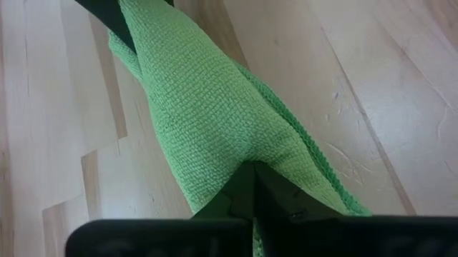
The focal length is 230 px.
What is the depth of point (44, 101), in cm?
18.1
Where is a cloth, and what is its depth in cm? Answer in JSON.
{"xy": [225, 122], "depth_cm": 10.4}
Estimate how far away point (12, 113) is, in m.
0.191
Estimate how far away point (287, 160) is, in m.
0.103
